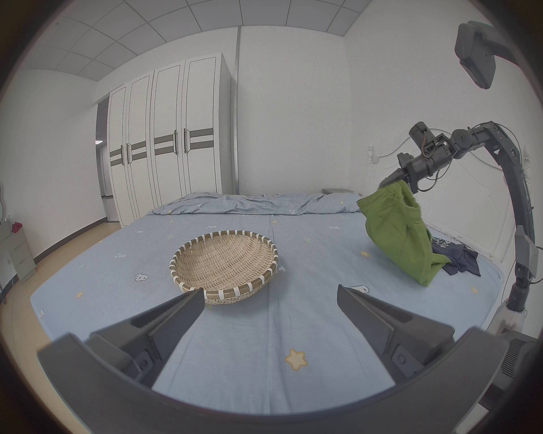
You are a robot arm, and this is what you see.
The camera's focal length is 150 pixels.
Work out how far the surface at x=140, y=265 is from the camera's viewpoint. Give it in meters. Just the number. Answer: 0.384
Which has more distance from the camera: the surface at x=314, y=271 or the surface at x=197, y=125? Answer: surface at x=197, y=125
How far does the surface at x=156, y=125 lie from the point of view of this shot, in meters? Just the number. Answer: 1.115
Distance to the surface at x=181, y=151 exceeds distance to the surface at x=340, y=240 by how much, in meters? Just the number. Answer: 0.654
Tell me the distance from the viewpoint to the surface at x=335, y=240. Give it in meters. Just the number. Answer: 0.574
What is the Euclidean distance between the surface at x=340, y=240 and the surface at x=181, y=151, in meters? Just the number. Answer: 1.531
